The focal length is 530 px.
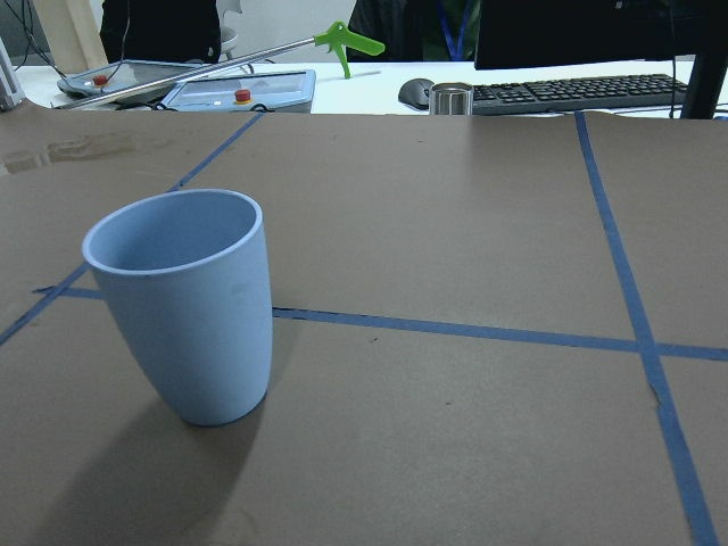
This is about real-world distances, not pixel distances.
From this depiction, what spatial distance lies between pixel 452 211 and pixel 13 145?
0.563 m

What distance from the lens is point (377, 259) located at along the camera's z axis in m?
0.399

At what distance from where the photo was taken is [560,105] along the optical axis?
928mm

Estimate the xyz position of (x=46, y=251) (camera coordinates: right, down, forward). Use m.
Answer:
(-0.265, -0.016, 0.436)

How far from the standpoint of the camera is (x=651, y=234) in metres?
0.407

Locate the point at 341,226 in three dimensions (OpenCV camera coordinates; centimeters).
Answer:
(-2.0, -3.7, 44.3)

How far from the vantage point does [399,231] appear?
0.433m

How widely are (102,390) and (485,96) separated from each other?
0.857 m

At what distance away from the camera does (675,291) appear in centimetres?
35.0

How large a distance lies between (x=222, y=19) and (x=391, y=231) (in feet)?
5.854

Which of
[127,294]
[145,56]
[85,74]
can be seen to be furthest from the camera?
[145,56]

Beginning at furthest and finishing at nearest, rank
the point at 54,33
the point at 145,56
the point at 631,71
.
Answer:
the point at 145,56 → the point at 54,33 → the point at 631,71

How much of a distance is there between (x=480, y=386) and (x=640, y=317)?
0.121 metres

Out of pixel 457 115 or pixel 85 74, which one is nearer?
pixel 457 115

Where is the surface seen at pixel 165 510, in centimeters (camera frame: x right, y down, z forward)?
(-9.1, 10.9, 24.0)

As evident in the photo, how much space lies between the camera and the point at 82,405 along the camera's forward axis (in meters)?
0.295

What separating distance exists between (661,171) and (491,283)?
0.252m

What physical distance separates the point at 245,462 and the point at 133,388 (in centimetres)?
9.1

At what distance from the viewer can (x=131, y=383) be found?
12.08 inches

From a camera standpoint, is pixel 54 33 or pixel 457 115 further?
pixel 54 33

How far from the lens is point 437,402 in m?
0.284

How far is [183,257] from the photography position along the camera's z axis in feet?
0.933

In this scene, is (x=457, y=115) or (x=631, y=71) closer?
(x=457, y=115)
